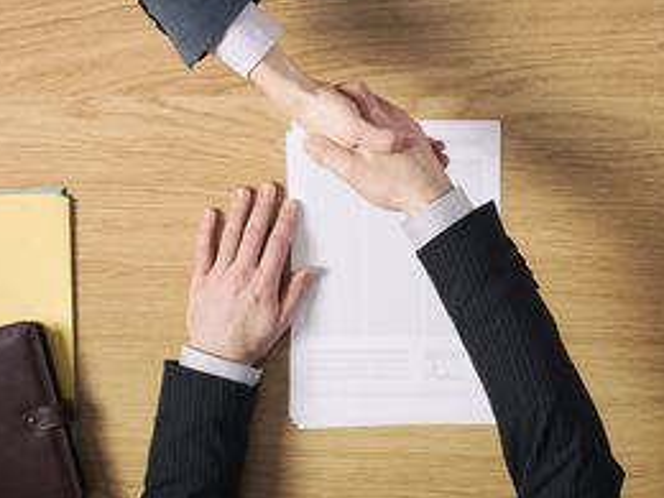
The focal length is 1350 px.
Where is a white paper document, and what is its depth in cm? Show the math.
Location: (381, 300)
Endpoints: (369, 425), (422, 123)
Size in pixels = √((422 − 369)² + (425 − 123)²) = 307 px
Real size ≈ 29.7 cm
Depth = focal length × real size / size in pixels = 1350 × 29.7 / 307 = 130.6 cm
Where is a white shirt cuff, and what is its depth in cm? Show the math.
Location: (218, 366)
Endpoints: (180, 353), (259, 379)
Size in pixels = √((259 − 180)² + (379 − 353)²) = 83 px
Real size ≈ 7.9 cm
Depth = focal length × real size / size in pixels = 1350 × 7.9 / 83 = 128.5 cm
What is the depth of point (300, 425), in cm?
130.2
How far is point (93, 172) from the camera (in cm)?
129.6
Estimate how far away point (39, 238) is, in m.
1.294
